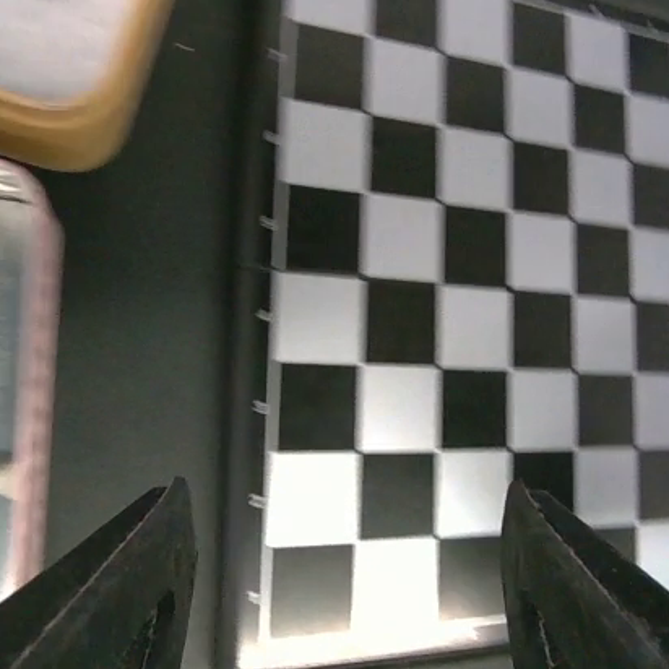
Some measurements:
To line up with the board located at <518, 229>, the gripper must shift right.
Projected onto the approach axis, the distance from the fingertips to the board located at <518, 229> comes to 17.8 cm.
